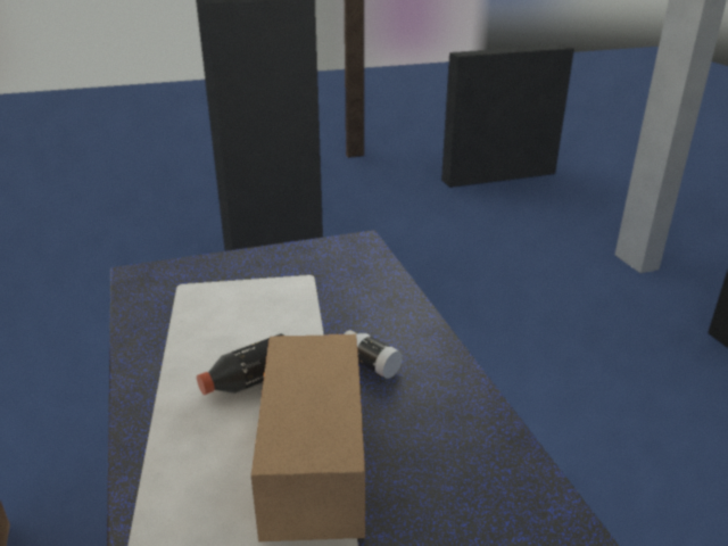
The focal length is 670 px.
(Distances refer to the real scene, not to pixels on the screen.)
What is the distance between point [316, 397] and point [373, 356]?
195 mm
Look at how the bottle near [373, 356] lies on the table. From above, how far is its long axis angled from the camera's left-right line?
43 deg
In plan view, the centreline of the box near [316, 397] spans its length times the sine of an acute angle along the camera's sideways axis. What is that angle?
3 deg
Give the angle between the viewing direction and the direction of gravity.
60 deg
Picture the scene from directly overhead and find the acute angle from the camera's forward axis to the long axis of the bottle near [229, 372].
55 deg
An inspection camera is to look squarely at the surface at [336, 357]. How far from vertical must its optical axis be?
0 deg
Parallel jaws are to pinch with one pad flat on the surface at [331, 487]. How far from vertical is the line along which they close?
90 deg
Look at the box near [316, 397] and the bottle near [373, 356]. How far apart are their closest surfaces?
41 mm
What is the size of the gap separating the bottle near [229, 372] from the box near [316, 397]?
17 mm
